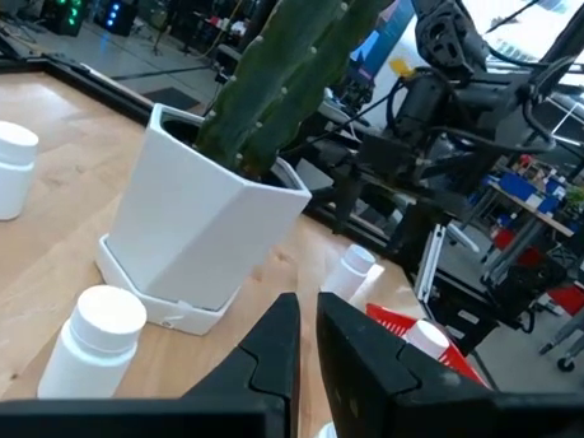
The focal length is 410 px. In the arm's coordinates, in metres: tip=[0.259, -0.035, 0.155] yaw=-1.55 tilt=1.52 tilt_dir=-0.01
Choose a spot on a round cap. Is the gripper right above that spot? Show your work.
Round cap: pixel (108, 317)
Spot straight below the gripper: below the image
Error right in the image ≈ -0.048 m
Error up in the image ≈ 0.080 m
Image right, in the arm's axes = (cos(yaw), sin(yaw)) = (cos(-1.55), sin(-1.55)) = (0.021, -1.000)
Image up, in the arm's axes = (-sin(yaw), cos(yaw)) = (1.000, 0.021)
Move = error right × image right + error up × image up = -0.048 × (0.021, -1.000) + 0.080 × (1.000, 0.021) = (0.079, 0.050) m
Goal = tip + move = (0.259, -0.035) + (0.079, 0.050) = (0.338, 0.015) m
Length of the move = √(0.079² + 0.050²) = 0.093 m
Lined up (within 0.02 m)? 0.093 ≥ 0.02, so no
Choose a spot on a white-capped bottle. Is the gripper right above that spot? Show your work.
White-capped bottle: pixel (94, 348)
Spot straight below the gripper: below the image
Error right in the image ≈ -0.047 m
Error up in the image ≈ 0.072 m
Image right, in the arm's axes = (cos(yaw), sin(yaw)) = (cos(-1.55), sin(-1.55)) = (0.021, -1.000)
Image up, in the arm's axes = (-sin(yaw), cos(yaw)) = (1.000, 0.021)
Move = error right × image right + error up × image up = -0.047 × (0.021, -1.000) + 0.072 × (1.000, 0.021) = (0.071, 0.049) m
Goal = tip + move = (0.259, -0.035) + (0.071, 0.049) = (0.330, 0.014) m
Length of the move = √(0.071² + 0.049²) = 0.086 m
Lined up (within 0.02 m)? 0.086 ≥ 0.02, so no
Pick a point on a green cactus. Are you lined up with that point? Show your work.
Green cactus: pixel (279, 50)
Spot straight below the gripper: below the image
Error right in the image ≈ -0.034 m
Error up in the image ≈ 0.205 m
Image right, in the arm's axes = (cos(yaw), sin(yaw)) = (cos(-1.55), sin(-1.55)) = (0.021, -1.000)
Image up, in the arm's axes = (-sin(yaw), cos(yaw)) = (1.000, 0.021)
Move = error right × image right + error up × image up = -0.034 × (0.021, -1.000) + 0.205 × (1.000, 0.021) = (0.204, 0.038) m
Goal = tip + move = (0.259, -0.035) + (0.204, 0.038) = (0.463, 0.003) m
Length of the move = √(0.204² + 0.038²) = 0.208 m
Lined up (within 0.02 m)? 0.208 ≥ 0.02, so no
